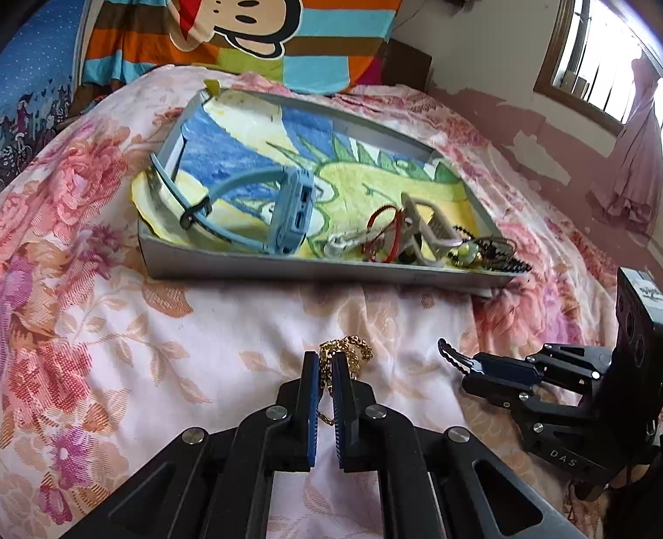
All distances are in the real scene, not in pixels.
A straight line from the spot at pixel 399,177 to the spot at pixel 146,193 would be 283 millimetres long.
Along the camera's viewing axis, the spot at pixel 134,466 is 66 millimetres out.
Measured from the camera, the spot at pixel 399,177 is 319 millimetres away.
